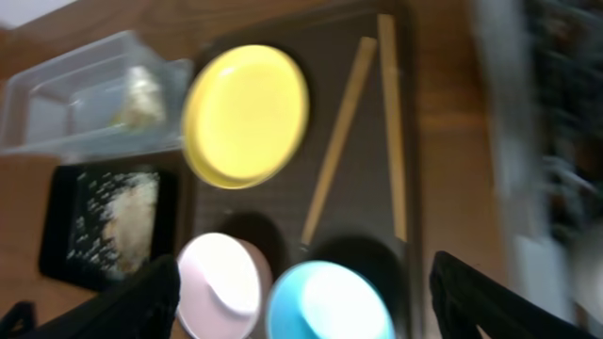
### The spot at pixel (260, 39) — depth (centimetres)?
about 40.4 cm

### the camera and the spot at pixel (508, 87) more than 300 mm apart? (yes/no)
no

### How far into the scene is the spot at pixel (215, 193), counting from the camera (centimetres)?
about 40.6 cm

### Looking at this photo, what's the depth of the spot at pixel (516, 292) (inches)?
about 10.0 in

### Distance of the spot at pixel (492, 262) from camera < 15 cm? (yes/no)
no

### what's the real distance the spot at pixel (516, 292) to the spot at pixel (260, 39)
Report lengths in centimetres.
about 39.1 cm

